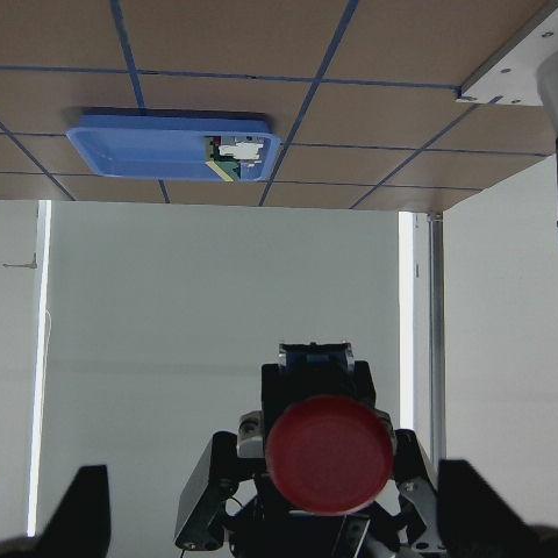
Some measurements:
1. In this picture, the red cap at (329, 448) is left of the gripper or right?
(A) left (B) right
(B) right
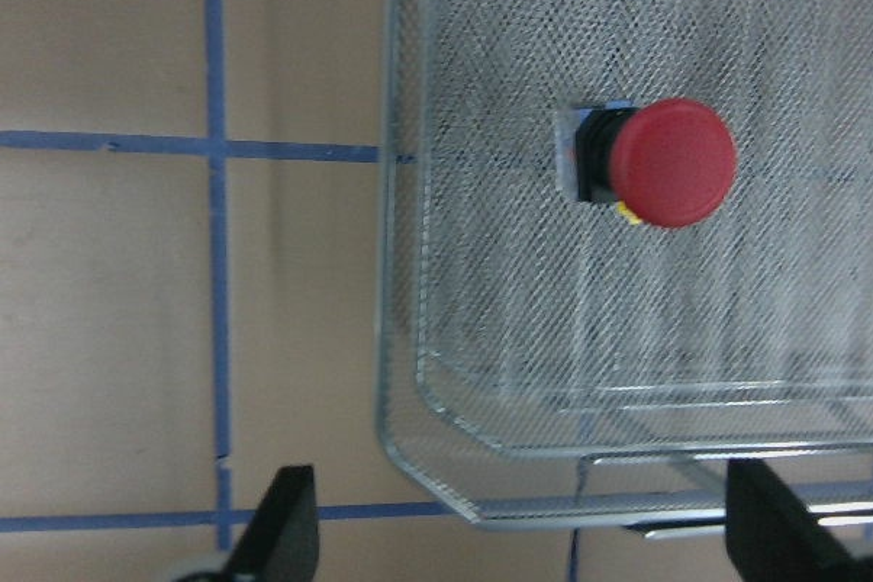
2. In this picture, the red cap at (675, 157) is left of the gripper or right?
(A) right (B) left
(A) right
